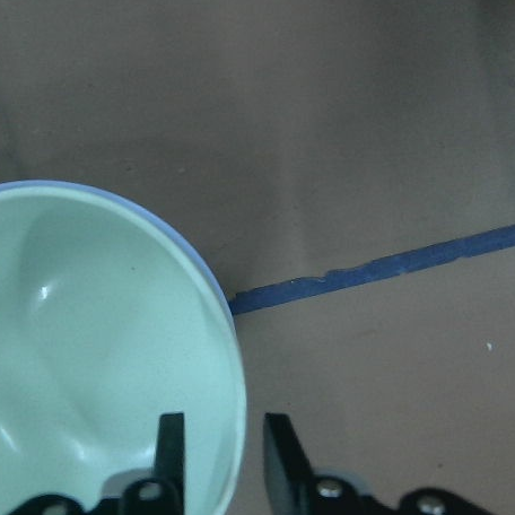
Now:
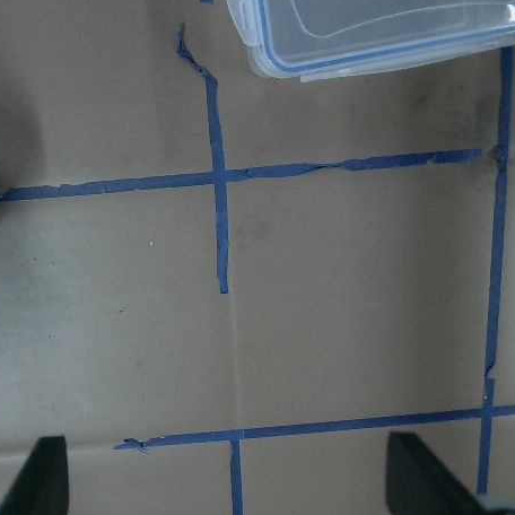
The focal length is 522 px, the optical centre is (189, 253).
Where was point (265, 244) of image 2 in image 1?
out of view
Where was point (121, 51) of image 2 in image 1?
[423, 13]
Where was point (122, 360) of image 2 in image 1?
out of view
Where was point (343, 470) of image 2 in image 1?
out of view
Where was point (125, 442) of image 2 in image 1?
out of view
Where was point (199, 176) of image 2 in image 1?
out of view
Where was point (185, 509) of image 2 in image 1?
out of view
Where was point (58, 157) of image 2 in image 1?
[318, 225]
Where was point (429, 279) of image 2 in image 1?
out of view
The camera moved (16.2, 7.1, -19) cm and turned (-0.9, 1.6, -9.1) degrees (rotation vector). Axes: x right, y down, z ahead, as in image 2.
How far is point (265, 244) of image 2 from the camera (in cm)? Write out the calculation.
In image 1: out of view, so can't triangulate
Estimated depth ≈ 44.8 cm
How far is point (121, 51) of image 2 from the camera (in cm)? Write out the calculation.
In image 1: (423, 13)
Lens distortion: small
With the camera's turn undone = (423, 13) rotated by (0.9, -1.6, 9.1) degrees = (442, 45)
Disparity in x = 442 - 121 = 321 px
Pixels from centre = 442 - 189 = 253 px
Depth = (focal length × move right - pixels from centre × move ahead) / disparity = (522 × 16.2 - 253 × (-19)) / 321 = (8456.4 - (-4807)) / 321 = 13263.4 / 321 = 41.3 cm
